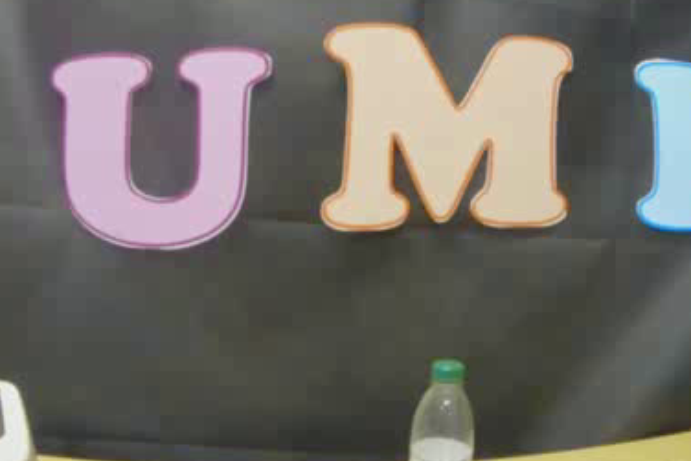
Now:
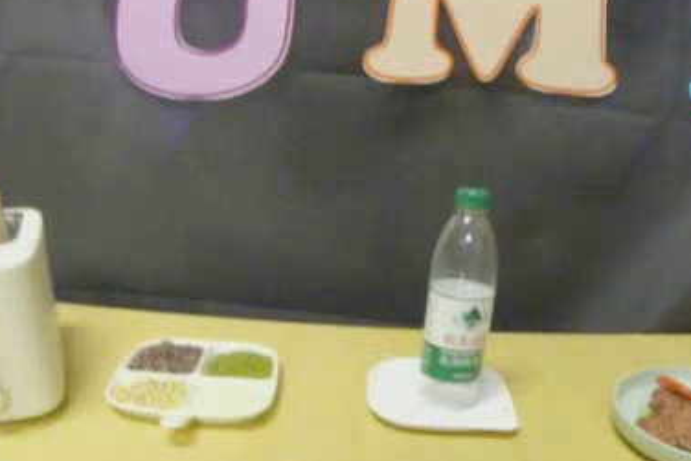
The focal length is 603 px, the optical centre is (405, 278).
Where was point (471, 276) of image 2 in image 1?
[449, 437]
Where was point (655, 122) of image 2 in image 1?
[604, 244]
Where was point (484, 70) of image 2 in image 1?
[439, 212]
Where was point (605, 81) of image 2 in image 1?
[556, 211]
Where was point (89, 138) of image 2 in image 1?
[48, 284]
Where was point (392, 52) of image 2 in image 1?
[349, 200]
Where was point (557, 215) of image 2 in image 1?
[514, 342]
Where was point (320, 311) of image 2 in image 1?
[292, 447]
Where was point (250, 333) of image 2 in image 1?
out of view
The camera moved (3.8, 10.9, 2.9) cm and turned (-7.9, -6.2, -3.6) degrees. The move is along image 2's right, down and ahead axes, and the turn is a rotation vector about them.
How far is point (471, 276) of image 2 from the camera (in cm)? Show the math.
Match in image 1: (449, 437)
Lens distortion: too large to triangulate
Depth ≈ 56.2 cm
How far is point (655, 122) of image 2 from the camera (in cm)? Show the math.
Match in image 1: (604, 244)
Lens distortion: too large to triangulate
Depth ≈ 83.2 cm
